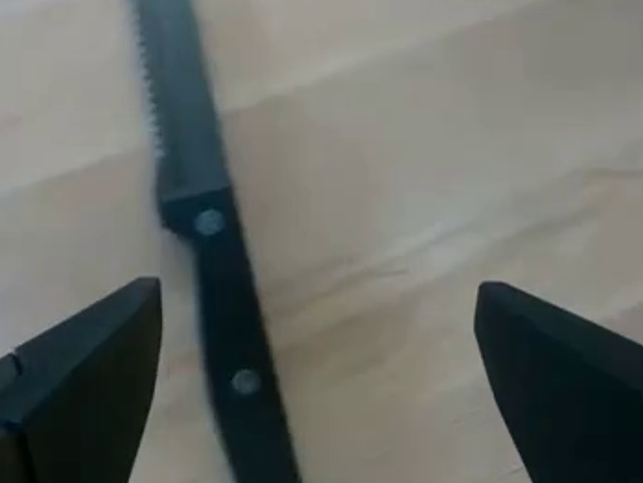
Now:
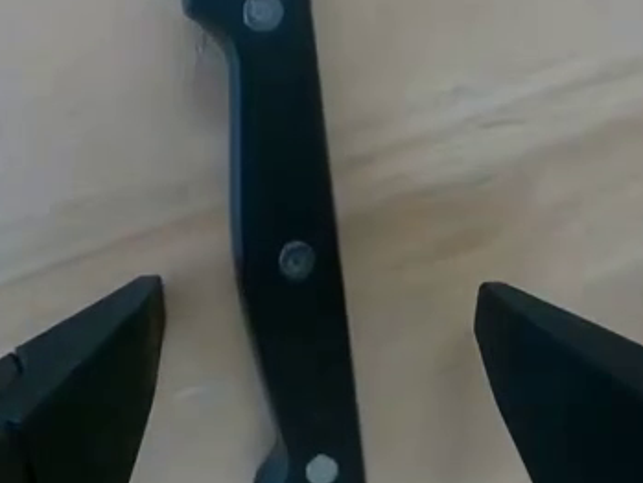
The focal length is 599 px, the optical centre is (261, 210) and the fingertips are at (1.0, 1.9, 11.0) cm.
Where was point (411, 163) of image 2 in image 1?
[323, 307]
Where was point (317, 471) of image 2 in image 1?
out of view
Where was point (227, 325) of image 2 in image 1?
[203, 435]
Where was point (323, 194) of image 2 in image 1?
[258, 338]
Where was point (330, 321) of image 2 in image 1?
[273, 429]
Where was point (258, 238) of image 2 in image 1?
[219, 374]
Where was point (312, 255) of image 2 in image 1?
[257, 378]
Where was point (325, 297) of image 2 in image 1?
[267, 411]
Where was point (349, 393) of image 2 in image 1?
out of view
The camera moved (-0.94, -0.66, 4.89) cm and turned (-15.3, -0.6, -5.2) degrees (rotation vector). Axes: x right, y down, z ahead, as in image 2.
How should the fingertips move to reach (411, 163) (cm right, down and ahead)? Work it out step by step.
In image 1: (323, 307)
Lens distortion: small
Corrected for the turn = (323, 307) rotated by (15.3, 0.6, 5.2) degrees = (327, 152)
Shift in x = 327 - 411 = -84 px
Pixels from centre = 327 - 261 = 66 px
Depth = (focal length * move right - pixels from centre * move ahead) / shift = (599 * (-0.94) - 66 * 4.89) / (-84) = (-563.06 - 322.74) / (-84) = -885.8 / (-84) = 10.5 cm
Right of the camera = (x - centre x) * depth / focal length = (411 - 261) * 10.5 / 599 = 2.6 cm
Down from the camera = (y - centre y) * depth / focal length = (163 - 210) * 10.5 / 599 = -0.8 cm
From the fingertips = (right, down, depth) - fingertips = (2.6, -0.8, 10.5) - (1.0, 1.9, 11.0) = (1.6, -2.7, -0.5) cm
Between the fingers? no
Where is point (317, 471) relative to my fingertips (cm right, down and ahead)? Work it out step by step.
In image 1: out of view, so can't triangulate
Depth by eye ≈ 10.2 cm
Right of the camera = (x - centre x) * depth / focal length = (317 - 261) * 10.2 / 599 = 1.0 cm
Down from the camera = (y - centre y) * depth / focal length = (471 - 210) * 10.2 / 599 = 4.4 cm
From the fingertips = (right, down, depth) - fingertips = (1.0, 4.4, 10.2) - (1.0, 1.9, 11.0) = (0.0, 2.5, -0.8) cm
Between the fingers? no
